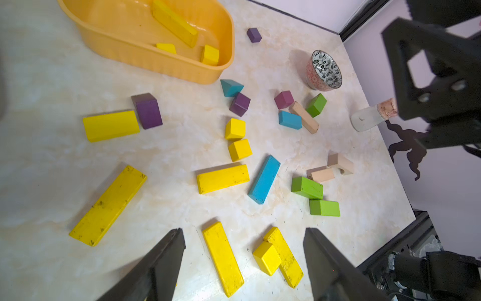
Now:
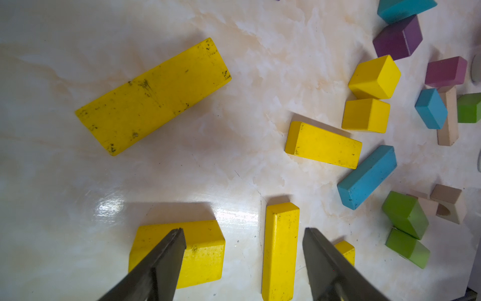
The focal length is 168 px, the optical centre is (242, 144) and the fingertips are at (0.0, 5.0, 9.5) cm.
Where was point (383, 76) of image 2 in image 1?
[233, 129]
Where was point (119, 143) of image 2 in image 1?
[95, 238]
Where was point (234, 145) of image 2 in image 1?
[165, 206]
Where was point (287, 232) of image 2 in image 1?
[218, 239]
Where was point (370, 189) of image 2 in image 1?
[268, 186]
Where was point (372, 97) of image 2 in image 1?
[238, 139]
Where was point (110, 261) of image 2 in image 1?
out of view
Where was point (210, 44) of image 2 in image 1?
[129, 167]
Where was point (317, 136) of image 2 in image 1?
[212, 176]
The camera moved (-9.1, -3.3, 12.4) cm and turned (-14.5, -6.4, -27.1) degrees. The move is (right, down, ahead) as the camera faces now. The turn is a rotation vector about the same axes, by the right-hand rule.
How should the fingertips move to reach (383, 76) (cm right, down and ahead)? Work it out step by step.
Match in image 1: (233, 129)
Lens distortion: small
Without the rotation = (233, 129) rotated by (14.5, 6.4, 27.1) degrees = (270, 88)
Parallax in x = 270 − 383 = -113 px
Pixels from centre = 270 − 242 = 28 px
Depth = (focal length × move right − pixels from centre × move ahead) / parallax = (168 × (-9.1) − 28 × 12.4) / (-113) = (-1528.8 − 347.2) / (-113) = -1876 / (-113) = 16.6 cm
Right of the camera ≈ 14.0 cm
Down from the camera ≈ -6.2 cm
From the fingertips = (right, down, depth) − fingertips = (14.0, -6.2, 16.6) − (0.0, 5.0, 9.5) = (14.0, -11.2, 7.1) cm
If I closed now, would that point be between the fingertips? no
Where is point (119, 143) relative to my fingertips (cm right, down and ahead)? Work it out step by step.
Match in image 1: (95, 238)
Lens distortion: small, but non-square pixels can throw off triangulation
Estimated depth ≈ 10.0 cm
Right of the camera = (x − centre x) × depth / focal length = (119 − 242) × 10.0 / 168 = -7.3 cm
Down from the camera = (y − centre y) × depth / focal length = (143 − 144) × 10.0 / 168 = -0.1 cm
From the fingertips = (right, down, depth) − fingertips = (-7.3, -0.1, 10.0) − (0.0, 5.0, 9.5) = (-7.3, -5.1, 0.5) cm
If I closed now, would that point be between the fingertips? no
